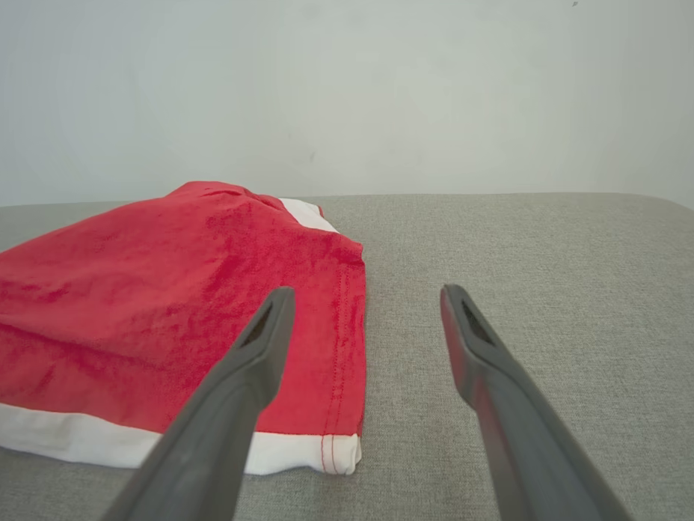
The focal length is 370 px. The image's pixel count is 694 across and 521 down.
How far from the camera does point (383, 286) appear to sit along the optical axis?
0.288 m

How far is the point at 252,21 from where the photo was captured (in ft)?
1.863

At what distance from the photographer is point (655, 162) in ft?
1.852

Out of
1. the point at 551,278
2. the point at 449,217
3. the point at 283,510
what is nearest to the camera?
the point at 283,510

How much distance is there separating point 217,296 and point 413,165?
1.574 ft

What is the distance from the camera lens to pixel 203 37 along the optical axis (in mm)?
588

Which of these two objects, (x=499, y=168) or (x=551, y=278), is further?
(x=499, y=168)

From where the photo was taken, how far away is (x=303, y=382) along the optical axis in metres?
0.211

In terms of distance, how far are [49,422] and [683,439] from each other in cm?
33.9

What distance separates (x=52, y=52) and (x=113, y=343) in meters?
0.661

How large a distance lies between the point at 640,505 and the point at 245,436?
0.614 feet

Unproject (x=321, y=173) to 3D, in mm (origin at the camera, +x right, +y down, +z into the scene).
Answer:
(-43, -153, 664)

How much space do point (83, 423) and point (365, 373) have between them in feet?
0.510

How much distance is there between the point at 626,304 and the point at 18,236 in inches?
23.78

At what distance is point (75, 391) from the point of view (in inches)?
8.00

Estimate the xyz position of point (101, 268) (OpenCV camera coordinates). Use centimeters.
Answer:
(-15.6, 0.5, 24.4)

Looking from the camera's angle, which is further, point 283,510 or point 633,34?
point 633,34

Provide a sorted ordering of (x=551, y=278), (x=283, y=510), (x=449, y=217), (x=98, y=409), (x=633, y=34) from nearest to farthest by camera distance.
(x=283, y=510) → (x=98, y=409) → (x=551, y=278) → (x=449, y=217) → (x=633, y=34)

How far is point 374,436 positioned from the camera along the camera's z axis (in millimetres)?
190

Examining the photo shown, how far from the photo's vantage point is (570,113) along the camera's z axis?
556 millimetres

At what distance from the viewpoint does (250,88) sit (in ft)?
2.013

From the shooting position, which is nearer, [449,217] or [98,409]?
[98,409]

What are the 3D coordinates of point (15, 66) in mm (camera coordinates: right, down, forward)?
(-551, -322, 647)
